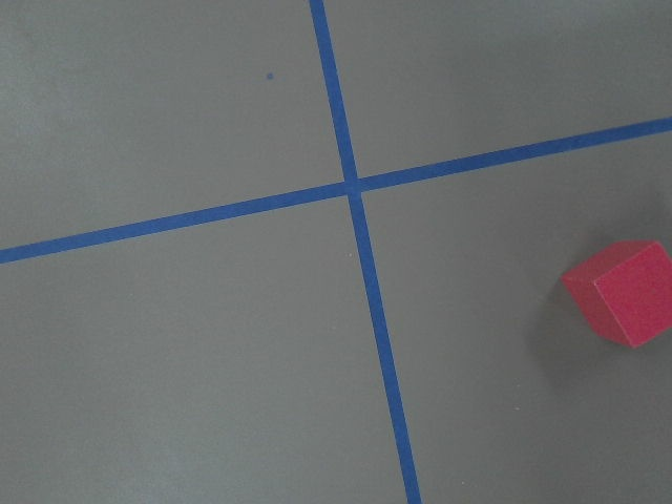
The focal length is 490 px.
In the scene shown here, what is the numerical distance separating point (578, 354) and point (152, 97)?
36.6cm

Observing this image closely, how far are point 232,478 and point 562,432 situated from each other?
24.7 centimetres

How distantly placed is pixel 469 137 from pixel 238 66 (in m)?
0.18

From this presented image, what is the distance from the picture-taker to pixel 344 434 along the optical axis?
36.3 centimetres

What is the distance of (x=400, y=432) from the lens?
362 millimetres

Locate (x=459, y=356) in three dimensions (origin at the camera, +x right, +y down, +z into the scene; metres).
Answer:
(0.091, 0.076, 0.360)

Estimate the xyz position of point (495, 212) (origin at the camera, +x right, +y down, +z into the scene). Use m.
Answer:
(0.116, -0.030, 0.357)

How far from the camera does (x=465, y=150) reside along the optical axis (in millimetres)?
357

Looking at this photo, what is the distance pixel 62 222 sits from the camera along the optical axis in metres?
0.36

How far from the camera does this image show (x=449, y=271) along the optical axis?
0.36 meters

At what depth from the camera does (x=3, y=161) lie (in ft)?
1.19

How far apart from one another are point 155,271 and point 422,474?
0.817ft

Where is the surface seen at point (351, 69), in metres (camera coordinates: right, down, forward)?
(0.011, -0.135, 0.357)

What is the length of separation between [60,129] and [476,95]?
0.31m

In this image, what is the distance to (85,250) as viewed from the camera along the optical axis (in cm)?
36.4

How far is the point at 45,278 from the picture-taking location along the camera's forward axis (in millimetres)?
365

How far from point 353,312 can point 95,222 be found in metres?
0.20

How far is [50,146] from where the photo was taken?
1.189ft
